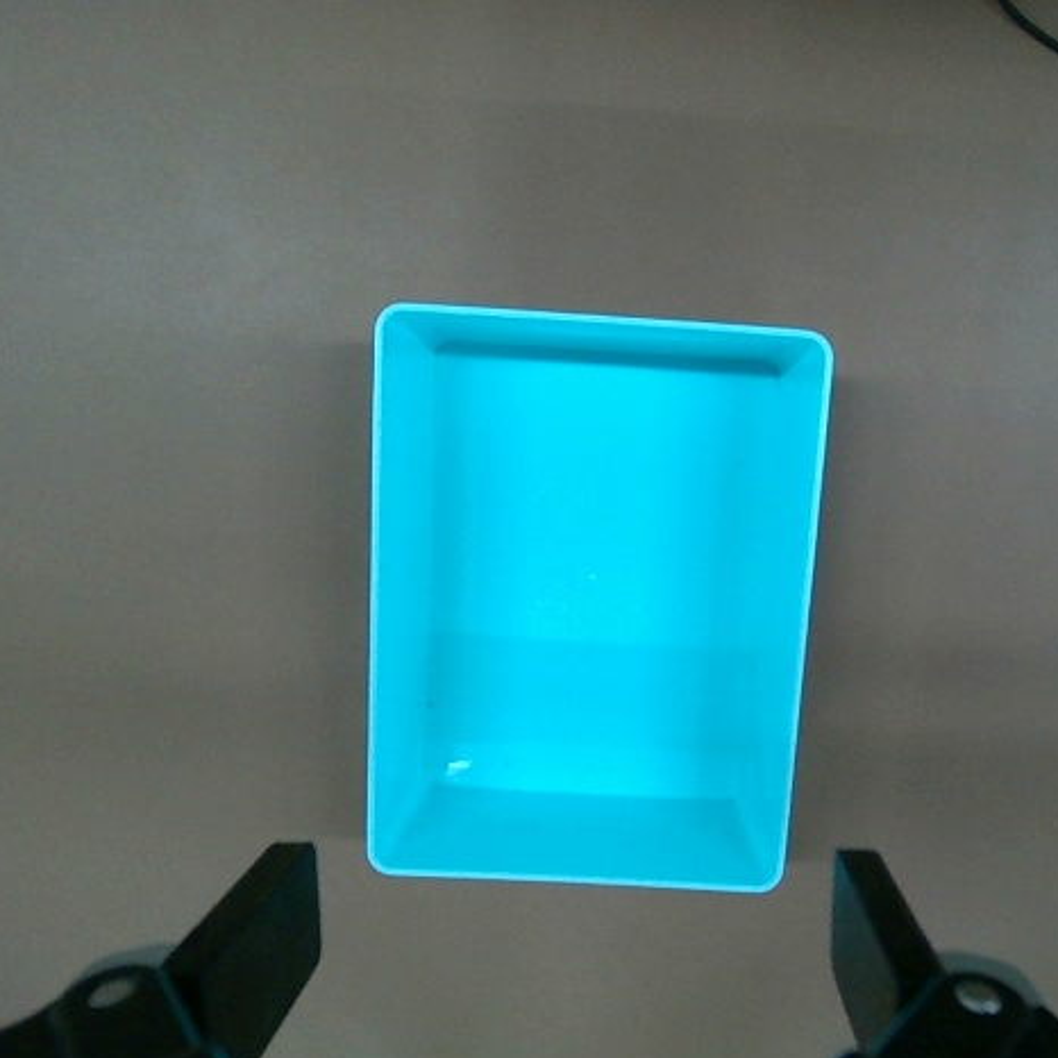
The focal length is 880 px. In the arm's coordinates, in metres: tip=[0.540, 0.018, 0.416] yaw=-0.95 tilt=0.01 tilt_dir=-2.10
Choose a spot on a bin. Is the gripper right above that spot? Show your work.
Bin: pixel (595, 595)
Where the gripper would land: (614, 562)
Error right in the picture ≈ -0.013 m
Error up in the picture ≈ -0.021 m
Picture right, in the arm's axes = (cos(yaw), sin(yaw)) = (cos(-0.95), sin(-0.95)) = (0.582, -0.813)
Picture up, in the arm's axes = (-sin(yaw), cos(yaw)) = (0.813, 0.582)
Move = error right × picture right + error up × picture up = -0.013 × (0.582, -0.813) + (-0.021) × (0.813, 0.582) = (-0.025, -0.002) m
New position = tip + move = (0.540, 0.018) + (-0.025, -0.002) = (0.515, 0.016) m
Length of the move = √((-0.025)² + (-0.002)²) = 0.025 m
Lined up (within 0.02 m)? 0.025 ≥ 0.02, so no
